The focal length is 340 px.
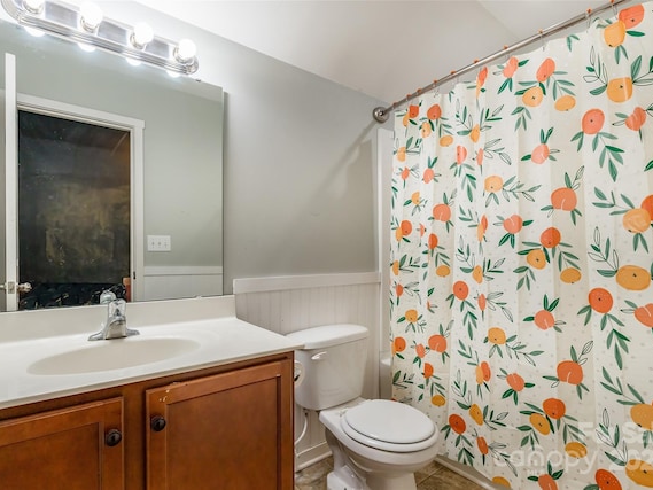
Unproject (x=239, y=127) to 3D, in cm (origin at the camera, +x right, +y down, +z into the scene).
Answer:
(-40, -53, 156)

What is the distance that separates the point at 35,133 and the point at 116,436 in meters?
1.00

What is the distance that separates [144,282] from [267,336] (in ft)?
1.76

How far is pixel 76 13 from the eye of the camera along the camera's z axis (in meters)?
1.15

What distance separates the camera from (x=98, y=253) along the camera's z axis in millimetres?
1238

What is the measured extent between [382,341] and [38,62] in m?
2.01

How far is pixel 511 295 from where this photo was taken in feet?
4.51

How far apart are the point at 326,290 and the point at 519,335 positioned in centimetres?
92

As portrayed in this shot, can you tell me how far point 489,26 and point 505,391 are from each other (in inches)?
79.0

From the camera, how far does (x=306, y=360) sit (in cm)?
151

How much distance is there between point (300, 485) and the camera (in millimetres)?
1595

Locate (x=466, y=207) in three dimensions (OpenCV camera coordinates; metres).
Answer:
(0.64, -0.17, 1.54)

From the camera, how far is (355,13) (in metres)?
1.63

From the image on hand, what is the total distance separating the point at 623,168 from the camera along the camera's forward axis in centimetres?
112

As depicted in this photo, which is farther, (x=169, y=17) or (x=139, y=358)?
(x=169, y=17)

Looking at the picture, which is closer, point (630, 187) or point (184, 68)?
point (630, 187)

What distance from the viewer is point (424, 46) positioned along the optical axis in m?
1.93

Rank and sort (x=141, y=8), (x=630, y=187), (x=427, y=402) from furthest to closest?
(x=427, y=402) → (x=141, y=8) → (x=630, y=187)

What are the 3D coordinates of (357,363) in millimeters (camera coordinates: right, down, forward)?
(150, 570, 1641)

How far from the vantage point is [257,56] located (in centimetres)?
160

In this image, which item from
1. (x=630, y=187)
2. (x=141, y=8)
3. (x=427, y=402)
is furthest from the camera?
(x=427, y=402)

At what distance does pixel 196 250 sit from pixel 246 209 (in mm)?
298

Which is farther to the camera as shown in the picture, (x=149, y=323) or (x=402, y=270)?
(x=402, y=270)
